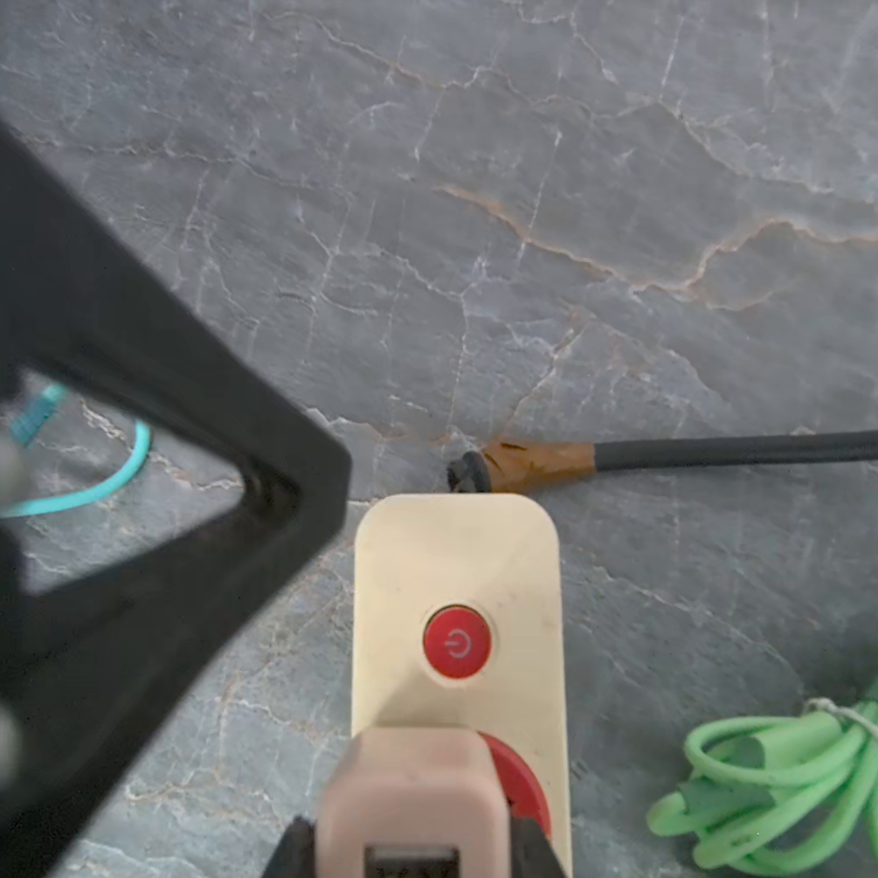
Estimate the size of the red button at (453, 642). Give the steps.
Physical size ≈ 1.5 cm
Endpoints: (423, 642), (491, 642)
Size in pixels = 491 - 423 = 68 px
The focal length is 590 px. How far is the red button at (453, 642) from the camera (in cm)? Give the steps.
Distance from the camera = focal length * physical size / size in pixels = 590 * 1.5 / 68 = 13.0 cm
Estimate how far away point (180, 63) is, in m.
0.191
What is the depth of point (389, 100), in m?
0.186
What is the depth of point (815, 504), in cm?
16.0
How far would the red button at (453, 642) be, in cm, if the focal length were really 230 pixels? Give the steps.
Distance from the camera = focal length * physical size / size in pixels = 230 * 1.5 / 68 = 5.1 cm
